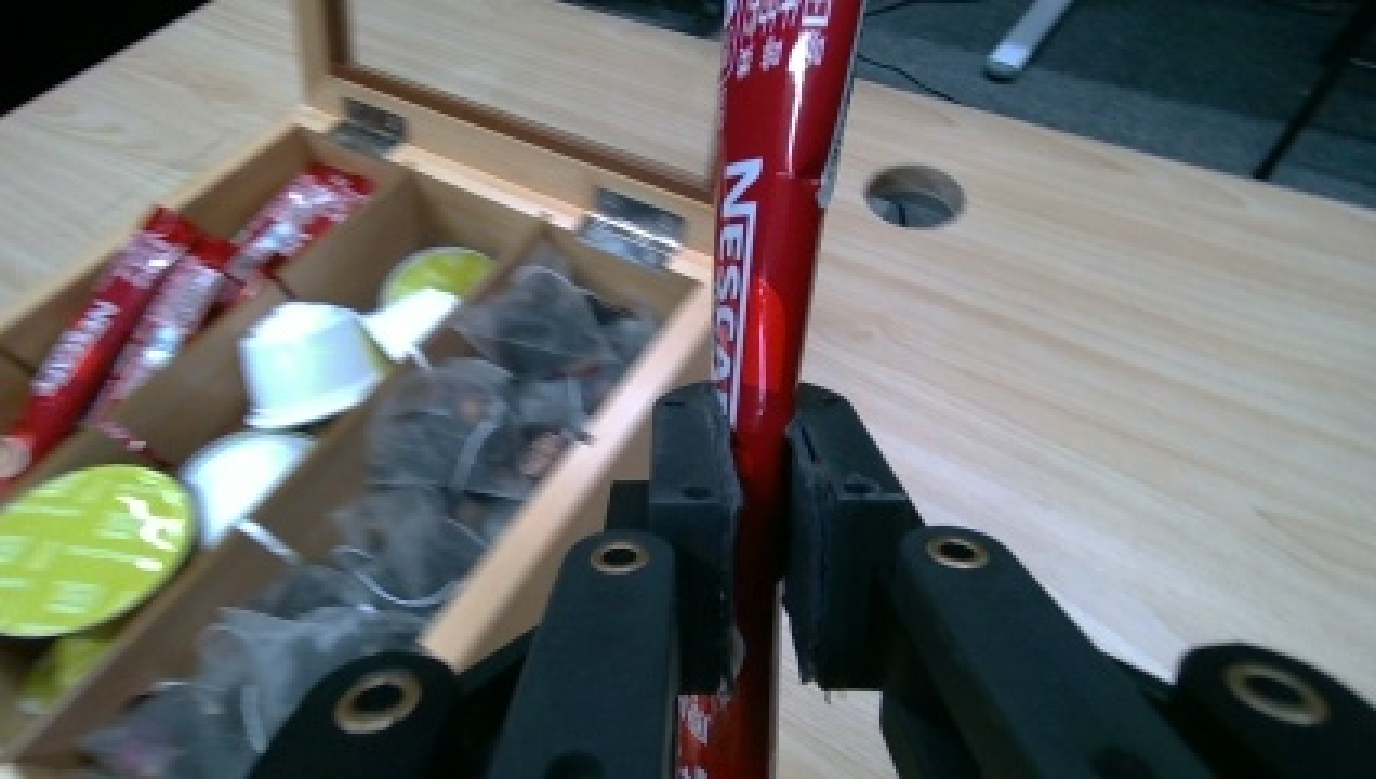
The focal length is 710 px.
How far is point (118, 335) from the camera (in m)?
0.25
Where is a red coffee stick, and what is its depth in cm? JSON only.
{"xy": [790, 37], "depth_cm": 7.9}
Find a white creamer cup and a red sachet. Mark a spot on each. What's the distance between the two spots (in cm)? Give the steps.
White creamer cup: at (313, 365), depth ≈ 23.4 cm
Red sachet: at (79, 365), depth ≈ 25.1 cm
Offset across the image ≈ 9.3 cm
Depth offset = 25.1 − 23.4 = 1.7 cm
Total distance = √(offset across the image² + depth offset²) = √(9.3² + 1.7²) = 9.5 cm
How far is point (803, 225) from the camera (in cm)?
8.4
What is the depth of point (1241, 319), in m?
0.30
